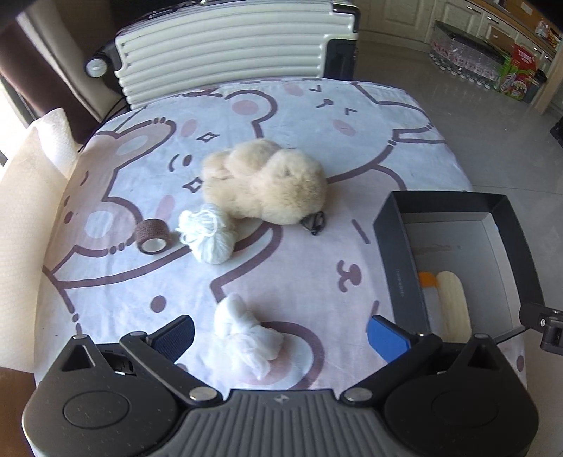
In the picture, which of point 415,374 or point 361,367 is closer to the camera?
point 415,374

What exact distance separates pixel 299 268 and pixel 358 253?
67 mm

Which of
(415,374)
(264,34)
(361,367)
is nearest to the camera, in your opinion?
(415,374)

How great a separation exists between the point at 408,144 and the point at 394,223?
0.701 ft

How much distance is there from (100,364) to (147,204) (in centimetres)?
30.4

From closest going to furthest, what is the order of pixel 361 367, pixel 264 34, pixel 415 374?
pixel 415 374
pixel 361 367
pixel 264 34

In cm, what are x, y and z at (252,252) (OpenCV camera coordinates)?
(-3.1, -0.6, 28.8)

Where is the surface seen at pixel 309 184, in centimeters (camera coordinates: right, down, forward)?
(2.7, -7.0, 24.2)

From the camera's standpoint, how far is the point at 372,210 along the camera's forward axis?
12.06 inches

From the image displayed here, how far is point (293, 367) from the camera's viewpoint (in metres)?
0.241

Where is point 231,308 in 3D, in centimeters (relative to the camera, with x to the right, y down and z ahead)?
(-4.6, 4.6, 23.9)

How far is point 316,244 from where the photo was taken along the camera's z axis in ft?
0.950

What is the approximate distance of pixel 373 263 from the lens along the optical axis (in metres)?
0.278

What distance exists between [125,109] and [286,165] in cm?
46.5

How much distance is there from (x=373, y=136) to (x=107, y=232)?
16.42 inches

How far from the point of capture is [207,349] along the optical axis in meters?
0.248

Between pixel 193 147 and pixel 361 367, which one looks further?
pixel 193 147

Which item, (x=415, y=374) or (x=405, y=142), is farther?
(x=405, y=142)

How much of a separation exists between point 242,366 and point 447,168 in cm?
40.0

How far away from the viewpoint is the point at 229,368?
0.792 feet

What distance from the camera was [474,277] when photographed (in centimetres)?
26.9

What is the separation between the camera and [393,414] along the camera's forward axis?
5.1 cm

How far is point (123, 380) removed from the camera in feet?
0.197
